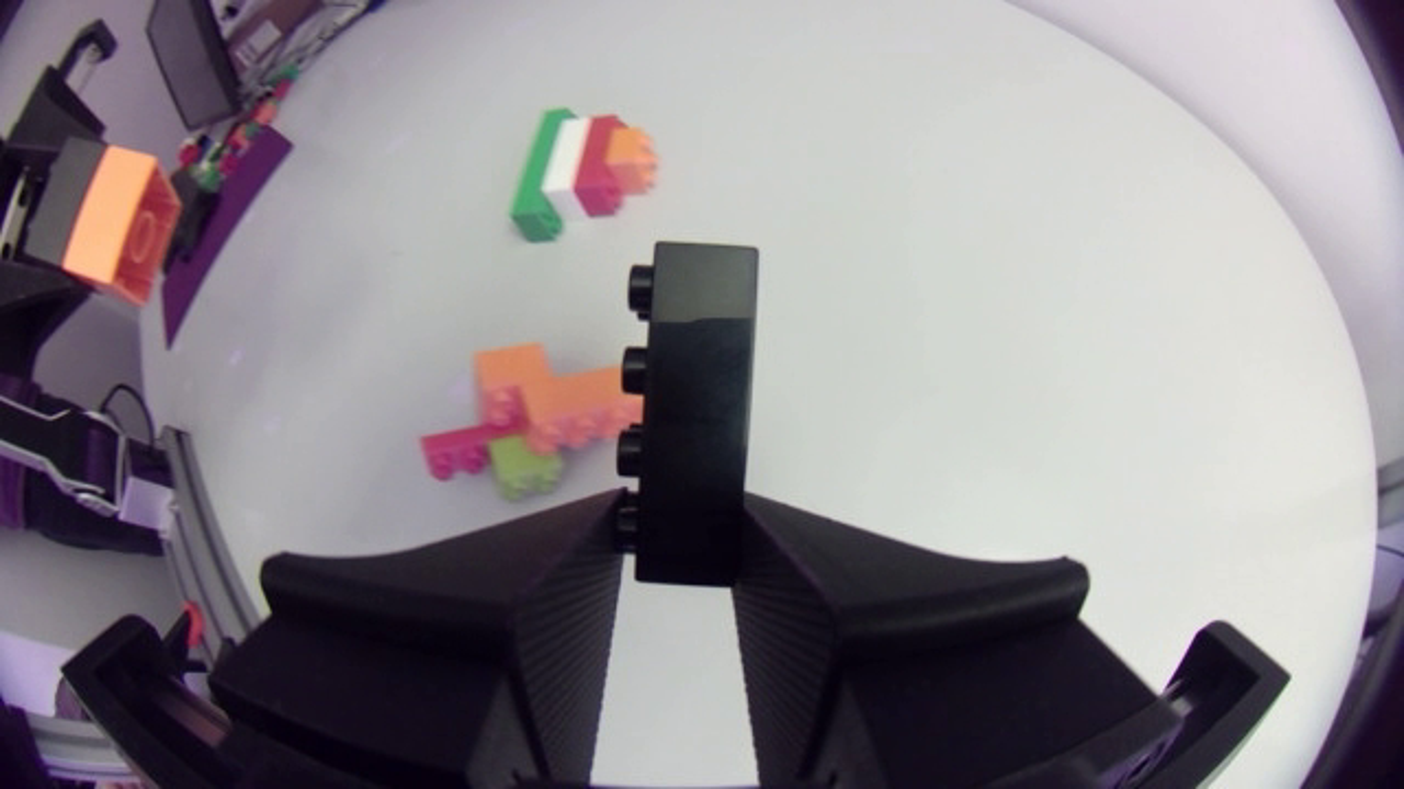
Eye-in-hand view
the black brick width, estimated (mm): 22
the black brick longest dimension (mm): 75
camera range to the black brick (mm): 103
